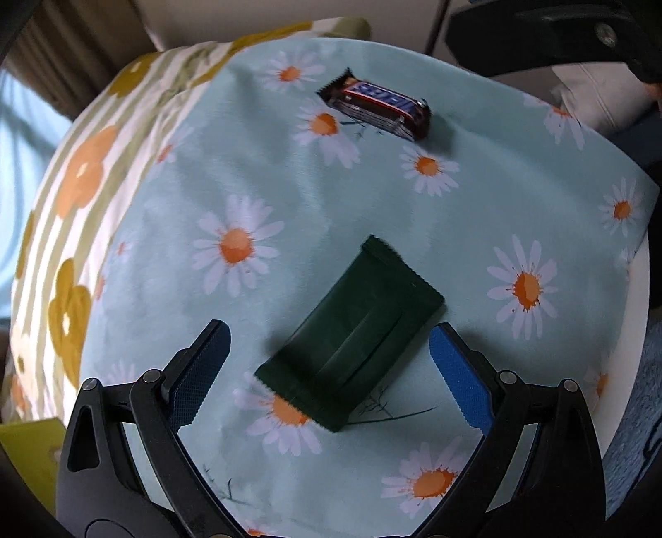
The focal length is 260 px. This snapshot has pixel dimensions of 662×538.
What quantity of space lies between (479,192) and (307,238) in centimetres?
11.0

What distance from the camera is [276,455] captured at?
108 millimetres

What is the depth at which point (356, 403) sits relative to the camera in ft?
0.364

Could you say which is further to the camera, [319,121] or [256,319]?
[319,121]

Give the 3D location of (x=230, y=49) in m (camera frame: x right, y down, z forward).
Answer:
(-0.244, -0.501, 0.434)

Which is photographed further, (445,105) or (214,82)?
(214,82)

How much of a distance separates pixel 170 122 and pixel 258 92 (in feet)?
1.351

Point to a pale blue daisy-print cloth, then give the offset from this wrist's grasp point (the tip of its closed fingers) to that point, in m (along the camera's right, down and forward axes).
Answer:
[199, 174], offset (-0.092, -0.091, 0.026)

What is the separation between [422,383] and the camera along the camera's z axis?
0.114m

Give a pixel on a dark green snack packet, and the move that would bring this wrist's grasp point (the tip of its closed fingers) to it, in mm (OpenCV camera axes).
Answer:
(352, 344), offset (11, 9, -13)

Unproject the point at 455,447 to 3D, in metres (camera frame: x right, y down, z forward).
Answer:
(0.070, 0.108, 0.098)

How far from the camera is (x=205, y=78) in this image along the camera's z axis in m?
0.410

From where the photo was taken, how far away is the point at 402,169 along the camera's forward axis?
0.146m

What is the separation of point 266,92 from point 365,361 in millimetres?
210

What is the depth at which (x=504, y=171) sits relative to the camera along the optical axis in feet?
0.443

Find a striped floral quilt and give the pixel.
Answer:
(83, 174)

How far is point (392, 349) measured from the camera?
11.6cm

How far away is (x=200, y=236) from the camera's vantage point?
0.142 meters

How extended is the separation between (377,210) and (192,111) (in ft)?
0.643

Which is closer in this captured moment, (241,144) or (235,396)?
(235,396)
